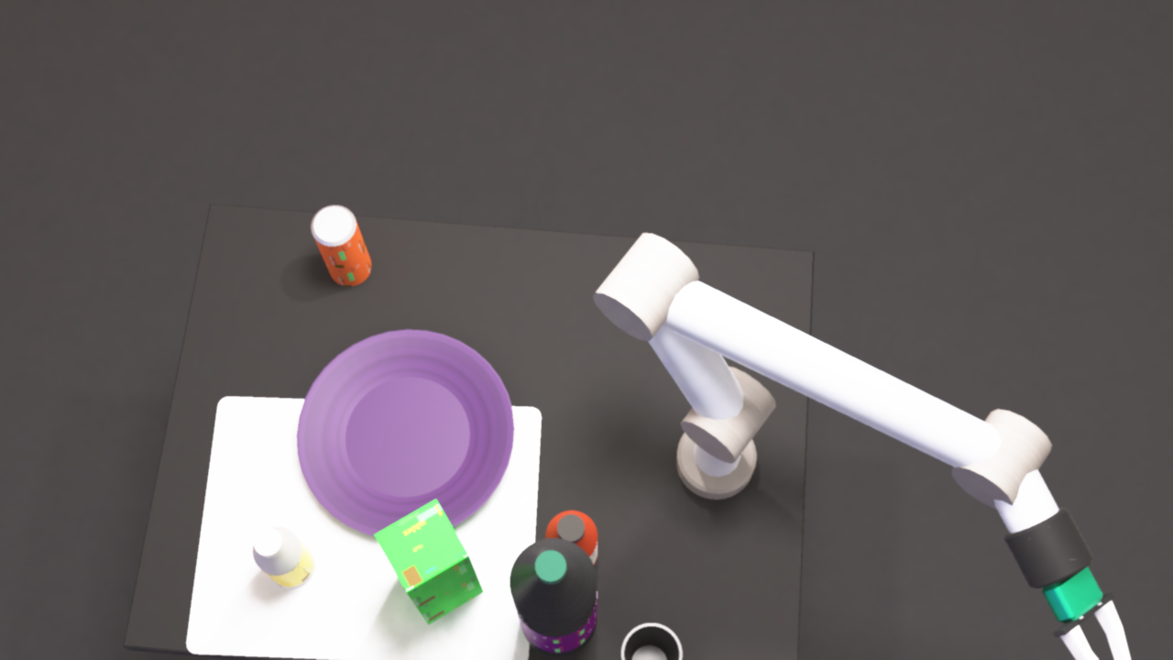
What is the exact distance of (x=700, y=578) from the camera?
170.5 centimetres

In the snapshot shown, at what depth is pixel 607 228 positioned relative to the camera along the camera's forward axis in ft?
9.03

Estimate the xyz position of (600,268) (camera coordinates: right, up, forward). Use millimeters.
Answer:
(18, 78, 1842)

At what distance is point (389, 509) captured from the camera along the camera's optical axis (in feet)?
5.66

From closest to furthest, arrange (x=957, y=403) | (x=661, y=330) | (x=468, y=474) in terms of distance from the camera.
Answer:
(x=661, y=330)
(x=468, y=474)
(x=957, y=403)

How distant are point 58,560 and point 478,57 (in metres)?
1.22

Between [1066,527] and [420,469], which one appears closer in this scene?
[1066,527]

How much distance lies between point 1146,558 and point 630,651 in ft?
4.18

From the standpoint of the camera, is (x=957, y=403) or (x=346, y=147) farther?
(x=346, y=147)

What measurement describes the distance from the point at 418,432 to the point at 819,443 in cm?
104.5

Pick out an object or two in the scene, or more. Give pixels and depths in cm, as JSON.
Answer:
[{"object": "box", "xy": [430, 562], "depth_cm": 150.3}, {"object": "bottle", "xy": [283, 557], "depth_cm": 160.1}]

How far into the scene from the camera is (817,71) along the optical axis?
2865 mm

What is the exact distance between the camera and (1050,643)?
247.9 cm

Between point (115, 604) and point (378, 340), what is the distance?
102.3 centimetres

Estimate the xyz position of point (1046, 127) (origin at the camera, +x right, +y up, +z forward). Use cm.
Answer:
(88.5, 38.9, 281.9)

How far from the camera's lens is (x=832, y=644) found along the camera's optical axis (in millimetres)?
2481

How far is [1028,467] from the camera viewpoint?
1.48m

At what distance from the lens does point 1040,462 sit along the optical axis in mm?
1497
